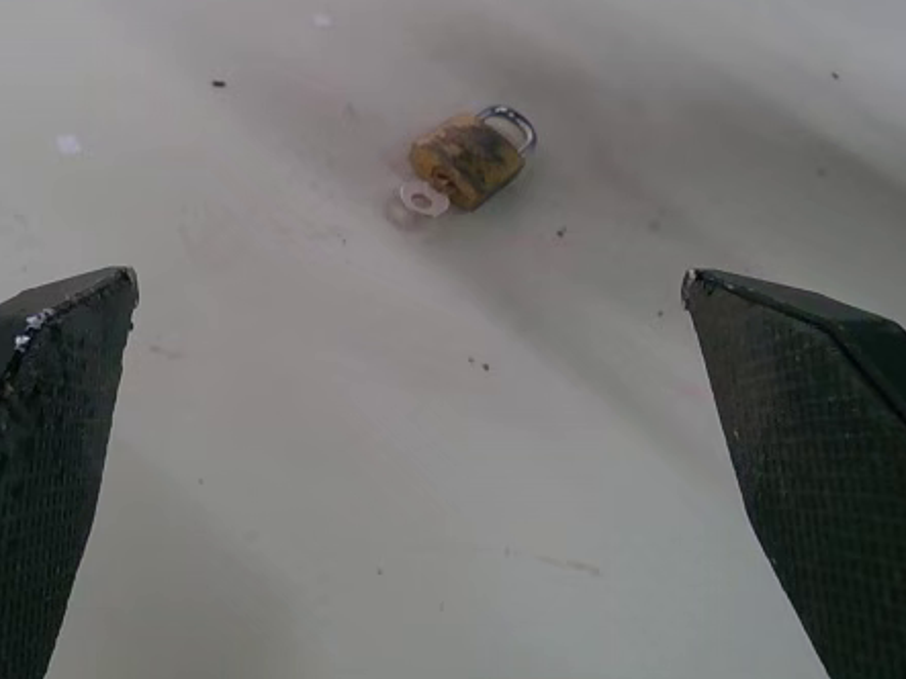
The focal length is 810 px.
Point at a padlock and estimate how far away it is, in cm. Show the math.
Pixel: (467, 158)
Endpoints: (442, 123), (489, 198)
Apparent span = √((489 − 442)² + (198 − 123)²) = 89 px
Real span ≈ 2.4 cm
Distance from the camera = focal length × real span / apparent span = 810 × 2.4 / 89 = 21.8 cm
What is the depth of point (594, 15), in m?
0.289
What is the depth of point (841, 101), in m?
0.300
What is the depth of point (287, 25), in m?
0.238
